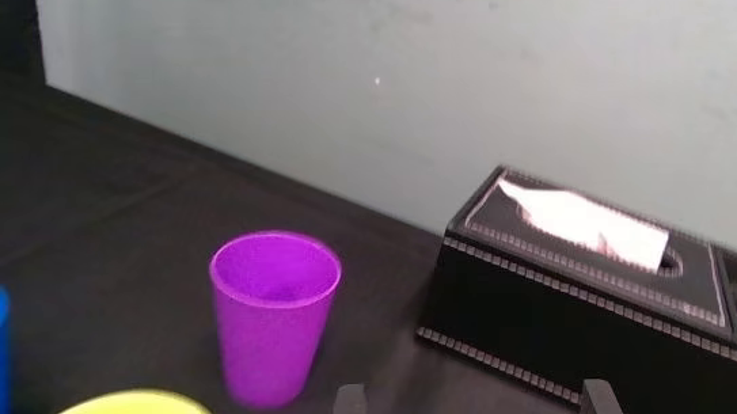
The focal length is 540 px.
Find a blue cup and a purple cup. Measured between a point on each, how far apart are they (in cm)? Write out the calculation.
Blue cup: at (4, 299), depth ≈ 21.2 cm
Purple cup: at (276, 280), depth ≈ 30.7 cm
Difference across the image ≈ 8.0 cm
Depth difference = 30.7 − 21.2 = 9.5 cm
Distance = √(difference across the image² + depth difference²) = √(8.0² + 9.5²) = 12.4 cm
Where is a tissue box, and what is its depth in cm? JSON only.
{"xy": [715, 348], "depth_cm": 29.1}
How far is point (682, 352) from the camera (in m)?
0.30
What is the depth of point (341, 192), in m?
0.82
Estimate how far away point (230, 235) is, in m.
0.42
